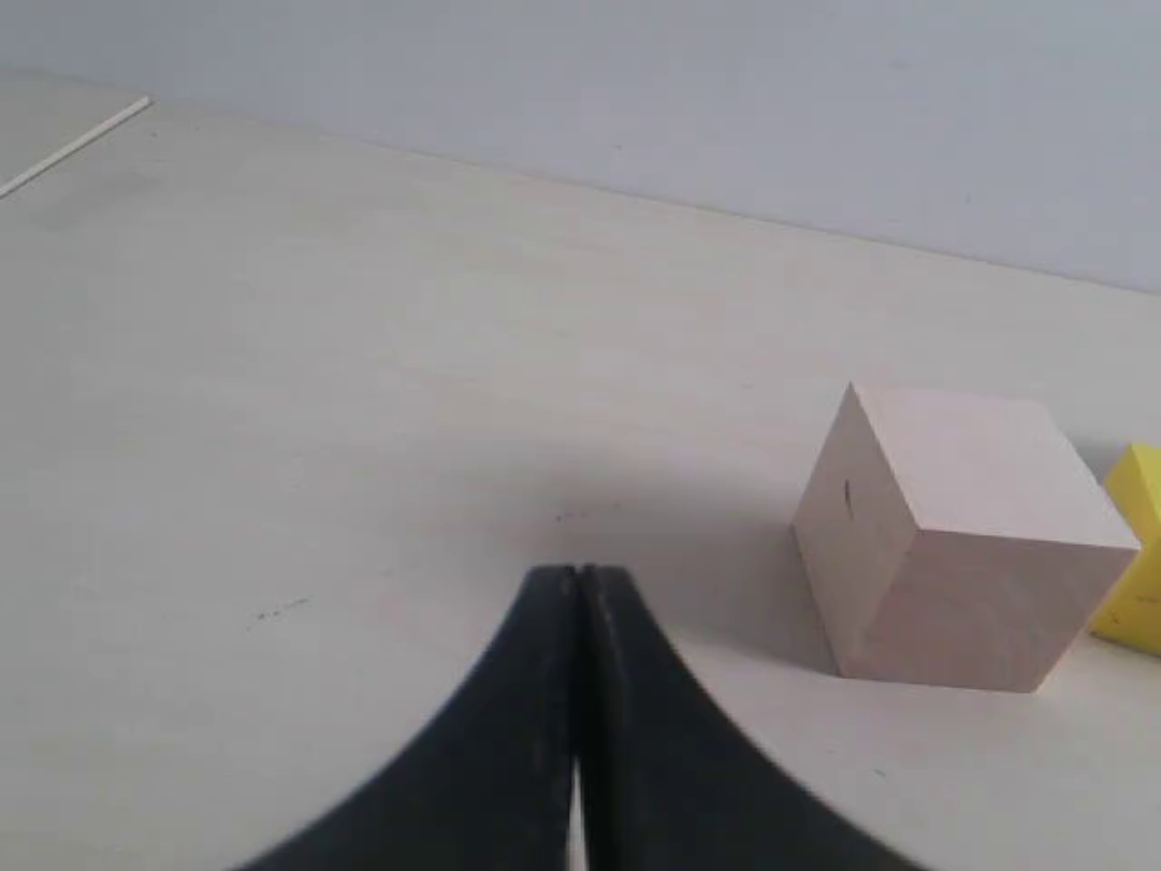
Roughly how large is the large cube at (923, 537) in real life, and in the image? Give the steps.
Real size ≈ 12.4 cm
Edge pixels: (795, 524), (1130, 559)
Size in the image = √((1130 − 795)² + (559 − 524)²) = 337 px
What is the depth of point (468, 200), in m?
0.619
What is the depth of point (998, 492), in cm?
30.6
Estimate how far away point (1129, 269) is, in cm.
66.1
